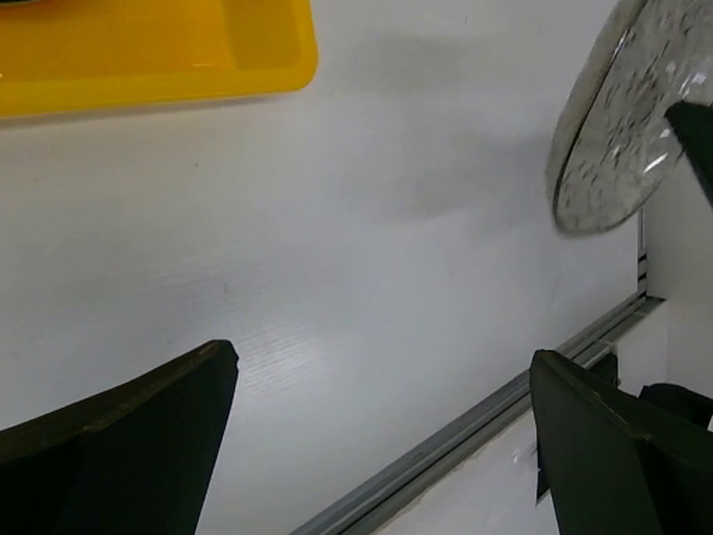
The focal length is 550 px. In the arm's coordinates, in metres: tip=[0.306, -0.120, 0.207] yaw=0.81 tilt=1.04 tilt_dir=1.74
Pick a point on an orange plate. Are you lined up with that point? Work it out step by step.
Orange plate: at (185, 27)
Spot straight below the gripper: (124, 292)
Gap right in the picture ~ 0.035 m
Gap up in the picture ~ 0.139 m
Picture right, in the arm's axes = (cos(yaw), sin(yaw)) = (cos(0.81), sin(0.81)) = (0.689, 0.724)
Picture up, in the arm's axes = (-sin(yaw), cos(yaw)) = (-0.724, 0.689)
Move = gap right * picture right + gap up * picture up = 0.035 * (0.689, 0.724) + 0.139 * (-0.724, 0.689) = (-0.077, 0.121) m
New position = tip + move = (0.306, -0.120) + (-0.077, 0.121) = (0.229, 0.001) m
Length of the move = sqrt((-0.077)**2 + 0.121**2) = 0.143 m
Lined up (within 0.02 m)? 0.143 >= 0.02, so no
